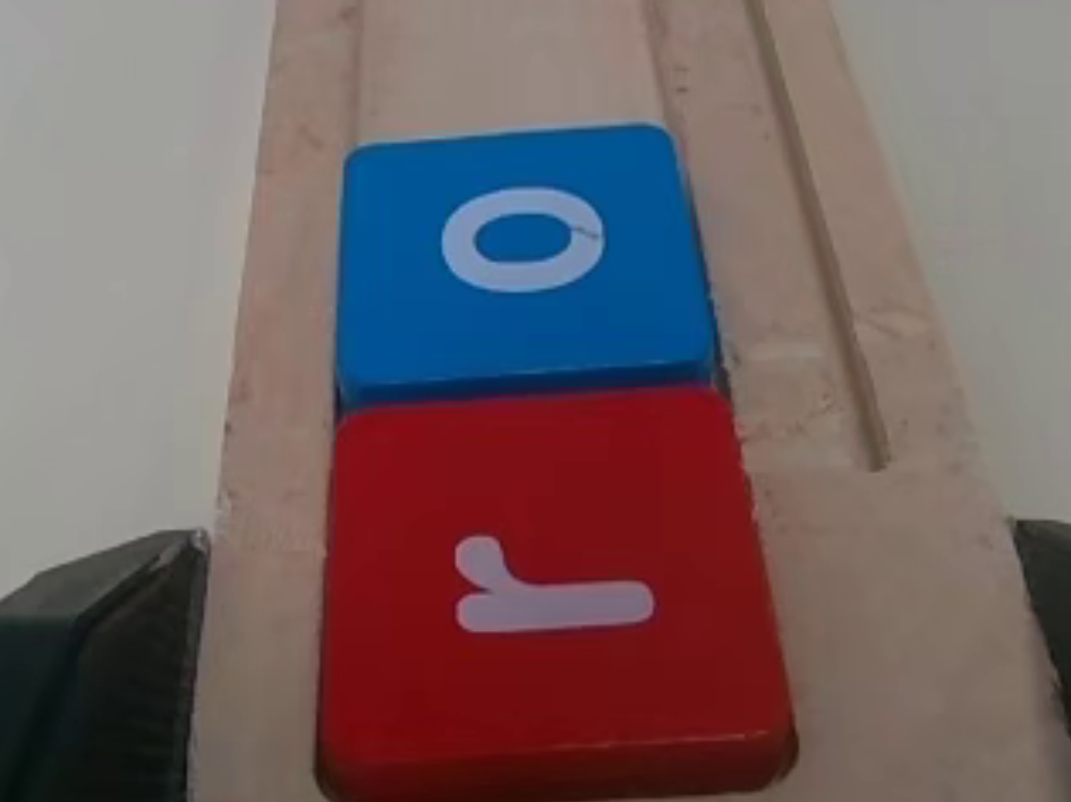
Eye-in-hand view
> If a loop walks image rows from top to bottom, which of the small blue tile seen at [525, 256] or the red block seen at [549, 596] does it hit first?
the small blue tile
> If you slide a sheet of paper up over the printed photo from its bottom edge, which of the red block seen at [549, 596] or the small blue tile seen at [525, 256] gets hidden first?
the red block
